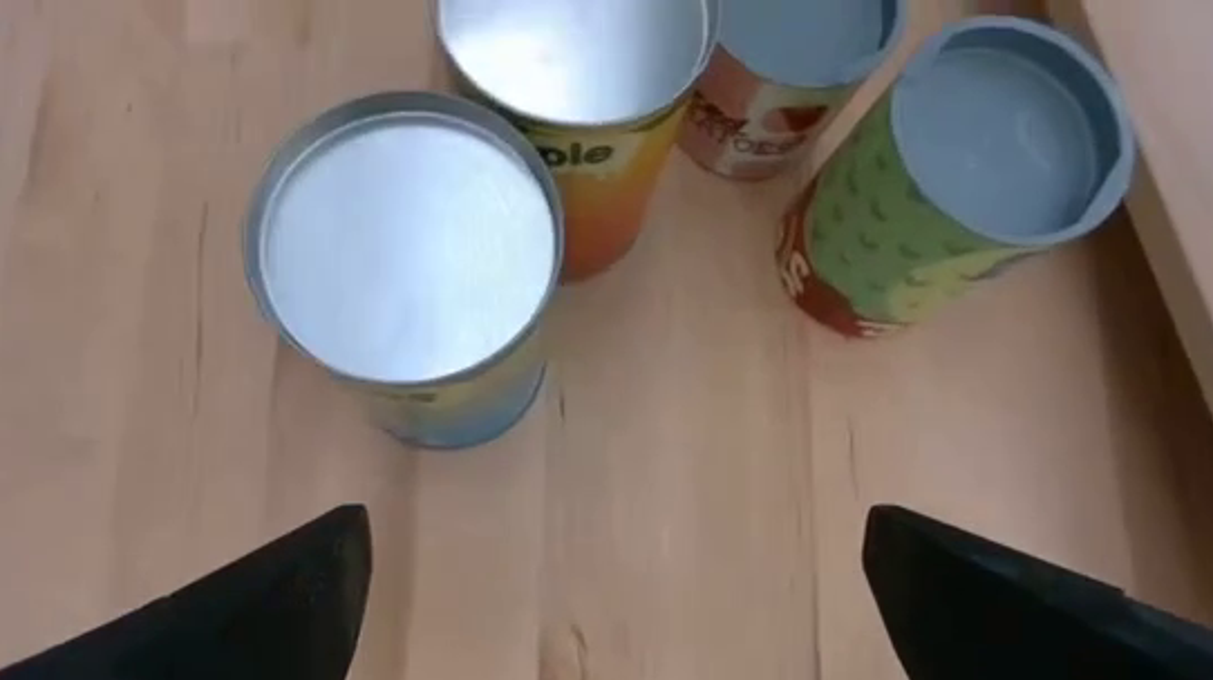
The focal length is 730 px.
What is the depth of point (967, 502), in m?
0.25
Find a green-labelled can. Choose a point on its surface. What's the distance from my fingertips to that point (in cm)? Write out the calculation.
Where the fingertips would meet: pixel (631, 531), depth ≈ 10.9 cm
Green-labelled can: pixel (976, 175), depth ≈ 18.8 cm
Ahead = object depth - fingertip depth = 18.8 - 10.9 = 7.9 cm
Right of the fingertips ≈ 9.8 cm
Down from the fingertips ≈ -7.9 cm
Distance = √(ahead² + right² + down²) = √(7.9² + 9.8² + (-7.9)²) = 14.9 cm
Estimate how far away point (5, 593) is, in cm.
22.4
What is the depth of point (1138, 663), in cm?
6.2
